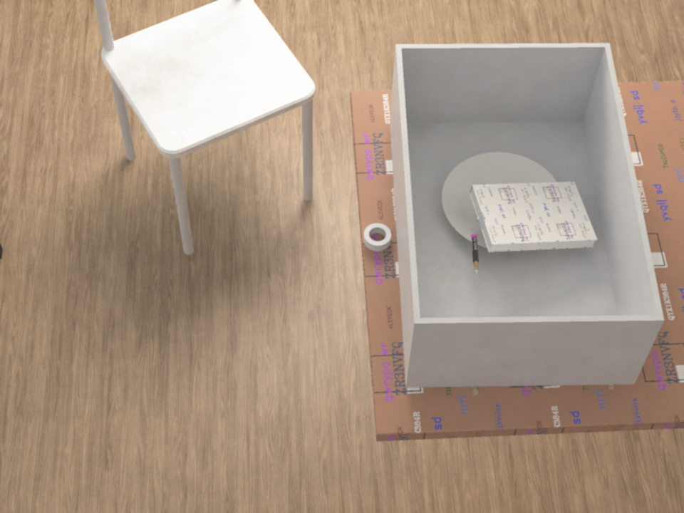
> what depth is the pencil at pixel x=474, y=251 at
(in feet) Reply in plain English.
7.3 feet from the camera.
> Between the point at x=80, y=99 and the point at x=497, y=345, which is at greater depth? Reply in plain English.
The point at x=80, y=99 is the farther one.
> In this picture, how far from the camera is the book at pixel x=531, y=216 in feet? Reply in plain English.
Maybe 7.4 feet.
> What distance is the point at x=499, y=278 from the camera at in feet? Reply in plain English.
Maybe 7.4 feet.
